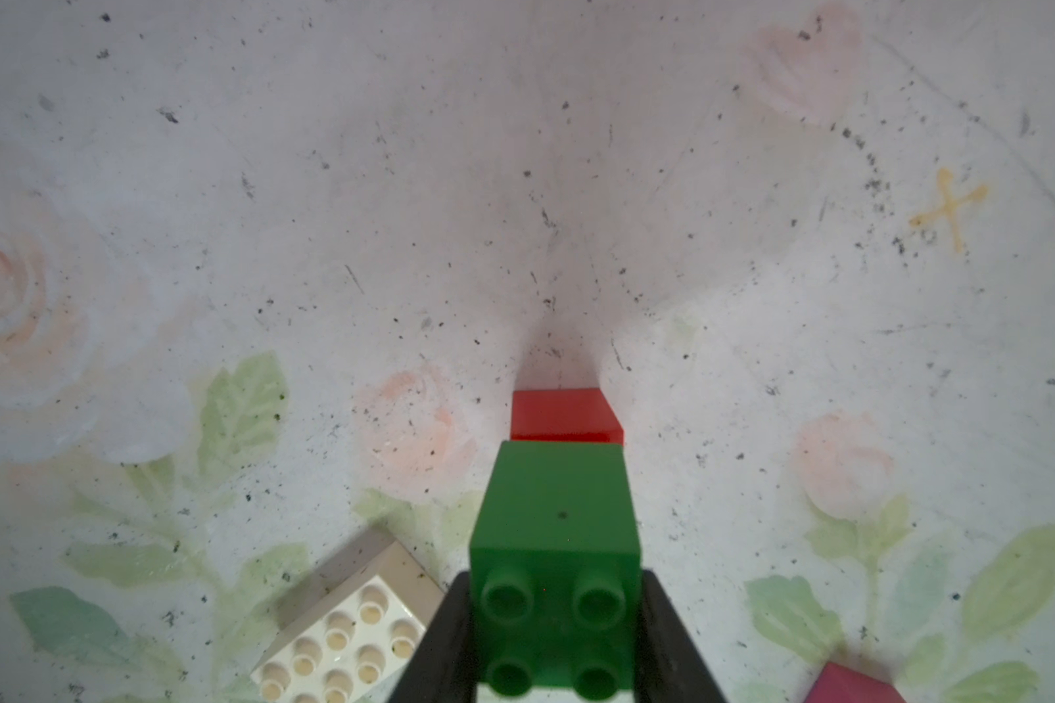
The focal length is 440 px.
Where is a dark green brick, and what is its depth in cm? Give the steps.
Location: (557, 558)
Endpoints: (470, 568), (640, 573)
Span in pixels = sqrt((640 - 470)**2 + (573 - 568)**2) = 170 px
Actual span ~ 3.1 cm
Distance = focal length * actual span / span in pixels = 440 * 3.1 / 170 = 8.0 cm
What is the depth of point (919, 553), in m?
0.171
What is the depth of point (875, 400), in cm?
16.0
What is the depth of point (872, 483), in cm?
16.6
